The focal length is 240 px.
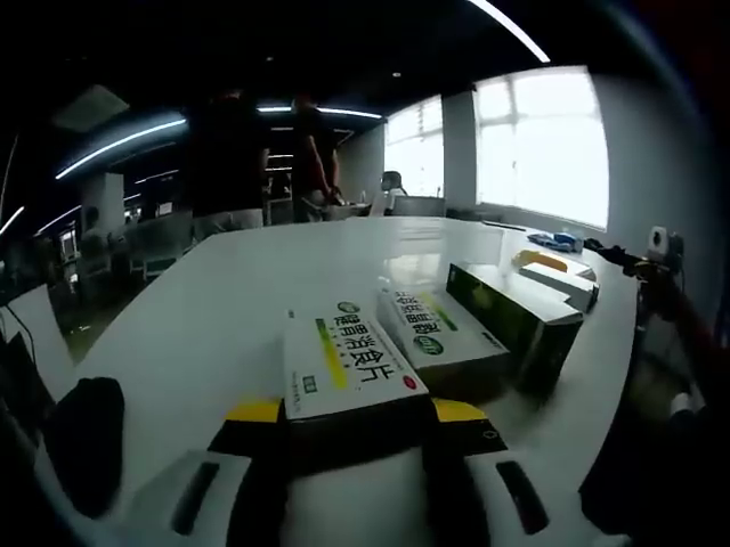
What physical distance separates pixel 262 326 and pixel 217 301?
104 millimetres

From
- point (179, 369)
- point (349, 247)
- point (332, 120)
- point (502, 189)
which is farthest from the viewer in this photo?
point (332, 120)

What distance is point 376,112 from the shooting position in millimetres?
4181

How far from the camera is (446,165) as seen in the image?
127.18 inches

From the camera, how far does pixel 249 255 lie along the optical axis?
49.7cm

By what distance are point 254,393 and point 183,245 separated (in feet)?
7.74

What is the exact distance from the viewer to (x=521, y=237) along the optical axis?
91.8 centimetres

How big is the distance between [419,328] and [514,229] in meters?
1.64

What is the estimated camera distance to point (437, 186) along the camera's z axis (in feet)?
11.63

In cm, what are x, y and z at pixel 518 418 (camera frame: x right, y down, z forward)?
(9.3, 7.8, 10.6)

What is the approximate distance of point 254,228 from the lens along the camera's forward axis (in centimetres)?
100.9

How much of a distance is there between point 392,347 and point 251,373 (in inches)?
4.09

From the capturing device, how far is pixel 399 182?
2400 millimetres

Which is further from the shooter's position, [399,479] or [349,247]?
[349,247]

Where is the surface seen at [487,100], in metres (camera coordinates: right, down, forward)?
(1.682, -2.529, 2.171)

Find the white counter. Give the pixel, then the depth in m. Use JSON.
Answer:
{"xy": [228, 308], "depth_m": 0.248}

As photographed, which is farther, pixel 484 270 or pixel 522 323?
pixel 484 270

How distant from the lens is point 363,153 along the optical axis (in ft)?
17.59
